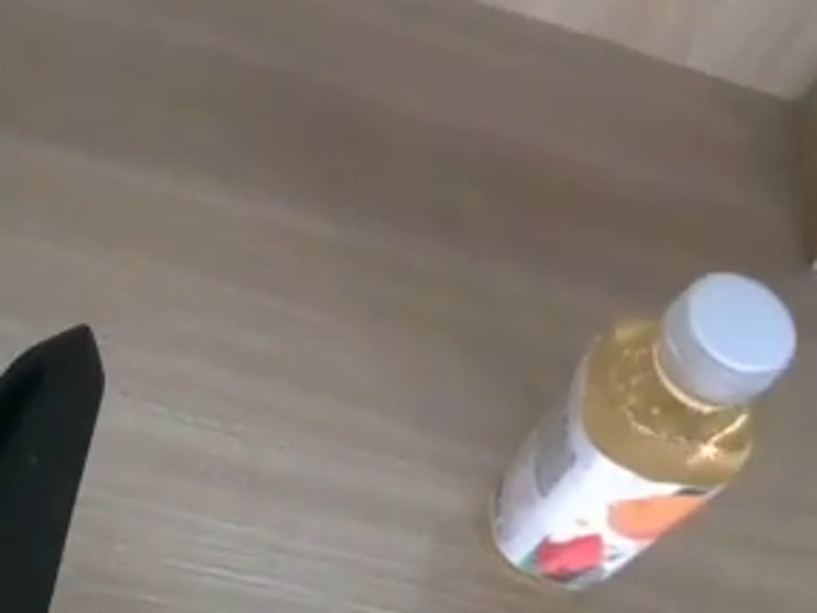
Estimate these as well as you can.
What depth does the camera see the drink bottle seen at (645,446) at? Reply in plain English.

The drink bottle seen at (645,446) lies at roughly 321 millimeters from the camera.

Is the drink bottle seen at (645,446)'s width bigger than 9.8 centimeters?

No

